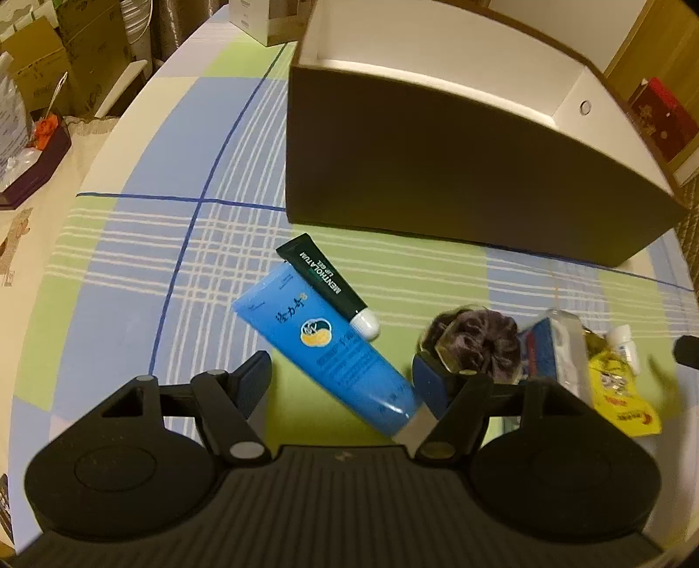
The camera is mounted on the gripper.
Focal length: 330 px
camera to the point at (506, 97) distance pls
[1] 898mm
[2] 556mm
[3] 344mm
[3] 344mm
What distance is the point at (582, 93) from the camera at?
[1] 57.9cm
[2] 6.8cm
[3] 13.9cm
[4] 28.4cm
[4] 28.4cm
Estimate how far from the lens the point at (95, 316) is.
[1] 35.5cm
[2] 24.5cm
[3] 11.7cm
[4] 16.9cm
[4] 16.9cm
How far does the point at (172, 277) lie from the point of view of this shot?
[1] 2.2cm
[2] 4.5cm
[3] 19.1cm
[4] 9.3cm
[3] 19.1cm
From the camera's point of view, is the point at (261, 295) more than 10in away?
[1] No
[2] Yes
[1] No
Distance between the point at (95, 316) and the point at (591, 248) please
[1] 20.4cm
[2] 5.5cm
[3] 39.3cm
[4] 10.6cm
[3] 39.3cm
